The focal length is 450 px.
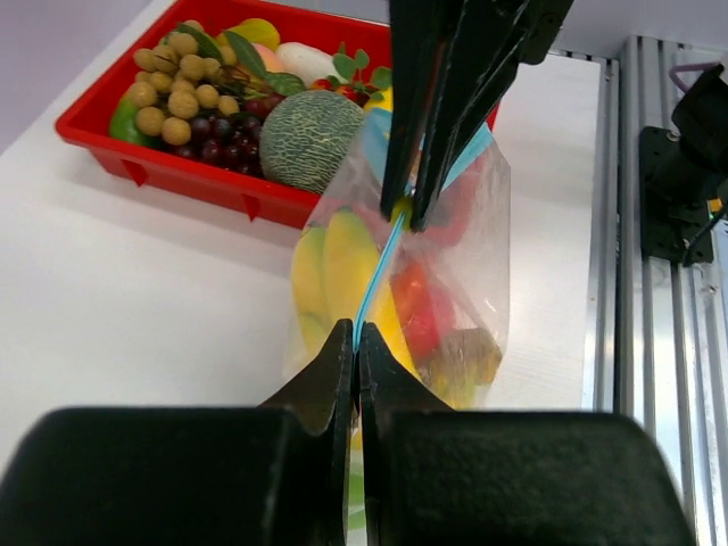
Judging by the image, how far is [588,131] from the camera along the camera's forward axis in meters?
0.567

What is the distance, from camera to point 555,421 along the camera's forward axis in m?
0.033

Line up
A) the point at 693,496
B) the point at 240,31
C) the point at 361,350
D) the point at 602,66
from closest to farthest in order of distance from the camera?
the point at 361,350 → the point at 693,496 → the point at 240,31 → the point at 602,66

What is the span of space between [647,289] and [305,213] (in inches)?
14.21

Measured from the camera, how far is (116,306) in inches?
17.24

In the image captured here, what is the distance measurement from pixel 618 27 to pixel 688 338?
19.99 inches

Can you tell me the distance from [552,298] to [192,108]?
0.413 m

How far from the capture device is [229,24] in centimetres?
58.7

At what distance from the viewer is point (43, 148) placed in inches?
21.36

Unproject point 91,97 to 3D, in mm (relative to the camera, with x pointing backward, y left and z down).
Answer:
(-474, 296, -194)

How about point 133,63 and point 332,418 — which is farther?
point 133,63

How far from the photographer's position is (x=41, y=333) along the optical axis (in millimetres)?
423

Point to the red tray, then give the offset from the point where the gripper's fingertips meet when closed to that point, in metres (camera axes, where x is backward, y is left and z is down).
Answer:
(172, 171), offset (-0.286, 0.189, -0.124)

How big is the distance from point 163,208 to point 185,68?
151 mm

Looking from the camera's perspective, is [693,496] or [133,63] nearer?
[693,496]

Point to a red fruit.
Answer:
(423, 313)

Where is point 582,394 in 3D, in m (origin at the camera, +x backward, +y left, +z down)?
(-0.400, -0.197, 0.106)

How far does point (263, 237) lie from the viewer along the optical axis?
0.481m

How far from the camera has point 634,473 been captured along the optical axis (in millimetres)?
30
